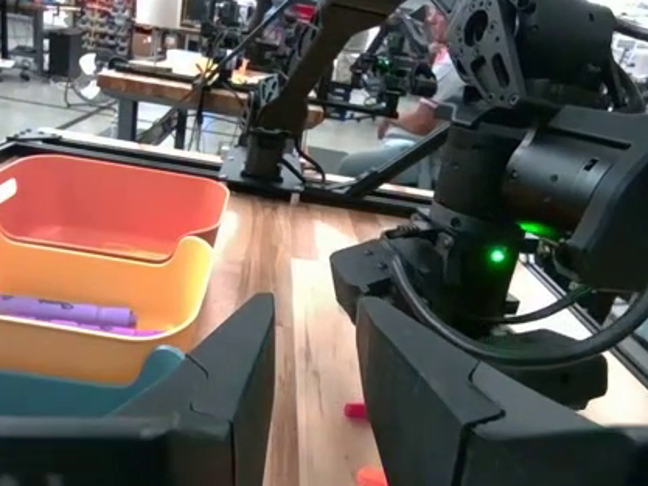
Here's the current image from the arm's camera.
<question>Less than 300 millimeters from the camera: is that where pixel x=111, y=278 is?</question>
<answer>No</answer>
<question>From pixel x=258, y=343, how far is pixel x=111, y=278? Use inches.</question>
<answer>Around 13.8 inches</answer>
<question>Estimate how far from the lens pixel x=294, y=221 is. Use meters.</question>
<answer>Around 0.689 meters</answer>
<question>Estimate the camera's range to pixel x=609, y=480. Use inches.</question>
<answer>Around 1.6 inches</answer>
